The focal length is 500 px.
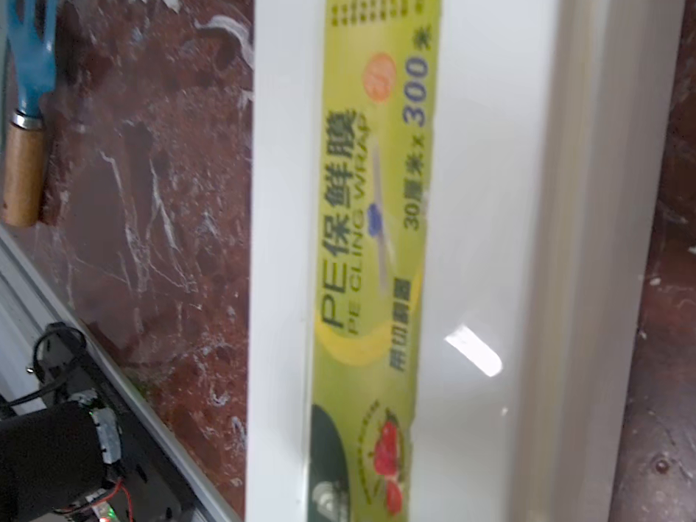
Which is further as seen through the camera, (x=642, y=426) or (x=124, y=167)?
(x=124, y=167)

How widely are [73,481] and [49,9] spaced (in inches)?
11.14

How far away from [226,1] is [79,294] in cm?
25.0

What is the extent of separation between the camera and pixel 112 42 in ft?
1.15

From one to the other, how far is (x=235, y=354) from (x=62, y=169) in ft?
0.74

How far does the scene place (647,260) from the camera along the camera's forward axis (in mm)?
142

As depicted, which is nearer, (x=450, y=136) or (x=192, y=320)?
(x=450, y=136)

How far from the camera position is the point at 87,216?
15.58 inches

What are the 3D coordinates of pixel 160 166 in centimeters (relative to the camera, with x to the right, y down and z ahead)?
(-11.1, -5.4, 32.5)

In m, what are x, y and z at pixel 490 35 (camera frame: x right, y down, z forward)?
(0.024, -0.035, 0.081)

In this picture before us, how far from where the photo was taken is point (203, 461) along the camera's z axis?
32.3 cm

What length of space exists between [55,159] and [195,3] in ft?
0.66

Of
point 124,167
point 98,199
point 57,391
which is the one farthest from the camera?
point 57,391

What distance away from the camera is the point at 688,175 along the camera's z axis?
133 millimetres

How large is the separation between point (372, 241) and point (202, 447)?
263 millimetres

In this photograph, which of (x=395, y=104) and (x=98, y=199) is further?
(x=98, y=199)

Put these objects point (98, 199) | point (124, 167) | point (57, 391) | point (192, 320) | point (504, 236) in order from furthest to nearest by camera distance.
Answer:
point (57, 391), point (98, 199), point (124, 167), point (192, 320), point (504, 236)

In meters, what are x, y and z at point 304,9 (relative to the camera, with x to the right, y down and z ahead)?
(-0.009, -0.051, 0.110)

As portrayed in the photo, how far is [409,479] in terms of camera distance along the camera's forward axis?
99 mm

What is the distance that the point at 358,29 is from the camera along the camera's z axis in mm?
100

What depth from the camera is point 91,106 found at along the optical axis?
1.235ft

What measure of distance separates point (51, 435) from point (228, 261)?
0.18 m

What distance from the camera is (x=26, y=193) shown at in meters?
0.43
